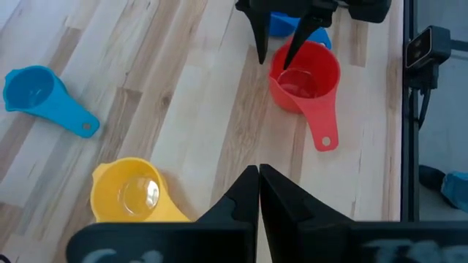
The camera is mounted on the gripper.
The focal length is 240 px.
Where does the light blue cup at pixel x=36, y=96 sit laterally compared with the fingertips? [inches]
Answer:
Just about 11.6 inches left.
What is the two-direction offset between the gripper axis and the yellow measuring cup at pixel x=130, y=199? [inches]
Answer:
Move 5.6 inches left and 4.8 inches down.
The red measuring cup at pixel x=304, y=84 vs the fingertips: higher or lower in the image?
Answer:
In the image, the red measuring cup at pixel x=304, y=84 appears higher than the fingertips.
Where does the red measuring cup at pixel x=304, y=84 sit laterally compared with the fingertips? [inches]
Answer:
Just about 3.4 inches right.
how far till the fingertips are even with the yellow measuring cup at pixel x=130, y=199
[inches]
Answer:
5.9 inches.
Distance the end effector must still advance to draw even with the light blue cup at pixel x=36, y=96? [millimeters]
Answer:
234 millimeters from the fingertips.
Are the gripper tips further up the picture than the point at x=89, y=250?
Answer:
Yes.
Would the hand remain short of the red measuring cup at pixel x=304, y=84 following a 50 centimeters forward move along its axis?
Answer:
no
